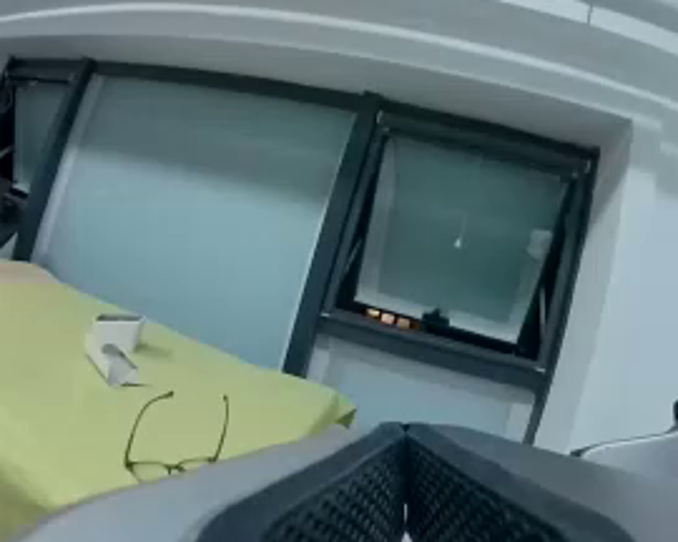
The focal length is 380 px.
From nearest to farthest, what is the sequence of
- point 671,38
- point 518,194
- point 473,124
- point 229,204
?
point 671,38 → point 473,124 → point 518,194 → point 229,204

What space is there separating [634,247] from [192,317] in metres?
1.682

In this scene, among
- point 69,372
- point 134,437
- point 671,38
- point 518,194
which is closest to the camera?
point 134,437

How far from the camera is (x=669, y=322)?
90.4 centimetres

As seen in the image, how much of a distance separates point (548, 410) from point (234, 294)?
127.9cm

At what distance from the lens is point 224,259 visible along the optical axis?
1.600 metres

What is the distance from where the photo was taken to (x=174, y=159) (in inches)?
66.53

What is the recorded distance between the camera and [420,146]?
5.063ft

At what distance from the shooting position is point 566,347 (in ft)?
3.704

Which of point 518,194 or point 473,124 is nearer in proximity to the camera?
point 473,124

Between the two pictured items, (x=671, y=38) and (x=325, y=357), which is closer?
(x=671, y=38)

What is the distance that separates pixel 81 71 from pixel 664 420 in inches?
119.40

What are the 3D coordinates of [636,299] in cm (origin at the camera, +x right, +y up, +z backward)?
(85.9, -10.2, -90.1)

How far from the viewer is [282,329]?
1525mm

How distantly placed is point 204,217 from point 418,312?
1.020 meters

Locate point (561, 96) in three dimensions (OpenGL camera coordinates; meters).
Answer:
(0.689, 0.549, -0.982)

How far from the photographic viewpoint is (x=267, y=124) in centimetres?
158.8

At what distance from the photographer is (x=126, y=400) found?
69.6cm

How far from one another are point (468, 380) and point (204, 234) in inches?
48.84

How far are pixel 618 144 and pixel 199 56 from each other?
1.706 meters

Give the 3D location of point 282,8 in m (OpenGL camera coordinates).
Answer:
(-0.245, 0.997, -1.264)

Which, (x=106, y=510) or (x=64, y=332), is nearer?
(x=106, y=510)

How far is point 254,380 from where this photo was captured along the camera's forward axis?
3.423 feet
